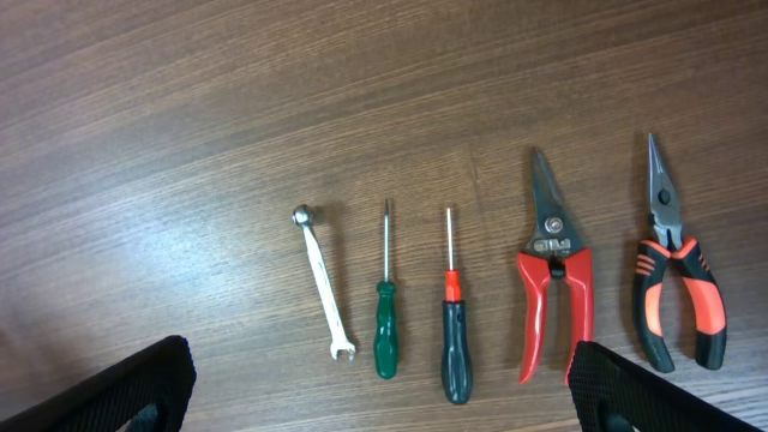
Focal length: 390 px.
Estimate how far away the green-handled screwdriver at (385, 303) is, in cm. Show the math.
Actual span ≈ 13.7 cm
Opposite edges: (385, 201), (385, 378)
Apparent span = 378 - 201 = 177 px
Distance from the camera = focal length * actual span / apparent span = 390 * 13.7 / 177 = 30.2 cm
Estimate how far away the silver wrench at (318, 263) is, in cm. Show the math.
Actual span ≈ 11.9 cm
Opposite edges: (302, 206), (342, 349)
Apparent span = sqrt((342 - 302)^2 + (349 - 206)^2) = 148 px
Distance from the camera = focal length * actual span / apparent span = 390 * 11.9 / 148 = 31.4 cm
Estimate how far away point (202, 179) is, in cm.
33.9
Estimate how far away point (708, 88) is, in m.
0.279
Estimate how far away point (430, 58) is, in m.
0.311
